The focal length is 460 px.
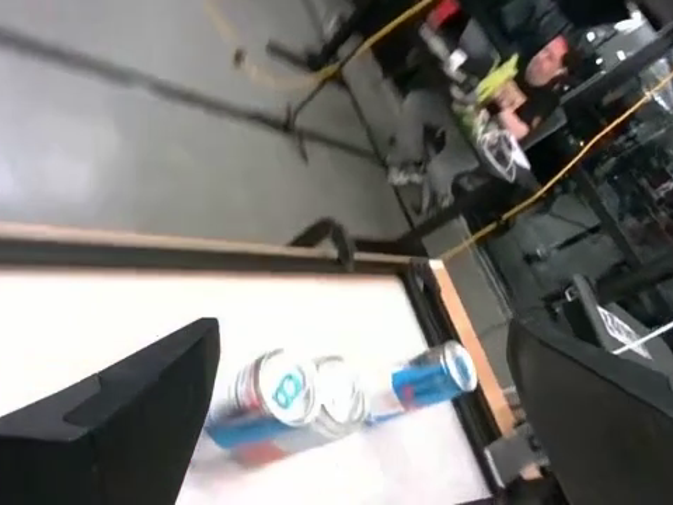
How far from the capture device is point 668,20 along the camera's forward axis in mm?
2791

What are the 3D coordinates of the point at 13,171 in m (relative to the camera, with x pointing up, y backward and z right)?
(0.228, -1.237, -0.913)

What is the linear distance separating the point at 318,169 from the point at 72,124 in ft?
4.027

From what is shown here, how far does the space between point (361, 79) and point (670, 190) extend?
2195 millimetres

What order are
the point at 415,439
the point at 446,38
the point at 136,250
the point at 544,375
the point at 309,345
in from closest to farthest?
1. the point at 544,375
2. the point at 136,250
3. the point at 309,345
4. the point at 415,439
5. the point at 446,38

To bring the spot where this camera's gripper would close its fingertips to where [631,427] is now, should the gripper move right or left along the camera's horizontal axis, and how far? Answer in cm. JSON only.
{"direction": "right", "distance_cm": 3.9}

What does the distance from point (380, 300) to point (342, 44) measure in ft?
7.951

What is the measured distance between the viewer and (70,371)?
0.324m

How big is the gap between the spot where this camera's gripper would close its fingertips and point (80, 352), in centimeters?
30.6

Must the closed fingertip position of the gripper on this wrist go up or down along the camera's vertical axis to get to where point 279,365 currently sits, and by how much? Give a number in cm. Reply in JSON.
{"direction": "down", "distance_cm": 5.3}

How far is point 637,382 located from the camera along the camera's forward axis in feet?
0.239

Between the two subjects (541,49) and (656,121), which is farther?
(656,121)

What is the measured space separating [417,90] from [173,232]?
190.4cm

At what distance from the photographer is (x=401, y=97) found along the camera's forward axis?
12.120 feet

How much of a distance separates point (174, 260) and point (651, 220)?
3.338 meters

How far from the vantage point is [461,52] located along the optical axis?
2.274 metres

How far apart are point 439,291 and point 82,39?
1.688 metres

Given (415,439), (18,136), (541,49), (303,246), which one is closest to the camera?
(415,439)

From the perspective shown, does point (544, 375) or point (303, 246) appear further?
point (303, 246)

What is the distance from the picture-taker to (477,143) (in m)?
1.899

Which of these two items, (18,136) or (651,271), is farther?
(18,136)

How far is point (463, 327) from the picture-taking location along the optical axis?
80.3cm

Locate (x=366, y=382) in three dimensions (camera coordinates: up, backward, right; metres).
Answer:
(-0.145, -0.508, 0.033)

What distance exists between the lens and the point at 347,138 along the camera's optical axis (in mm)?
2820

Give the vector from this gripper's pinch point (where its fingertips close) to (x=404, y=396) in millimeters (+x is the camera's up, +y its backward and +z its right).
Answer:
(-128, -359, 64)

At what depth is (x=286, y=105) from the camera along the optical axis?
249.6cm

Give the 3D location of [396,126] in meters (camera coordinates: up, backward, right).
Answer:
(0.944, -3.445, 0.445)
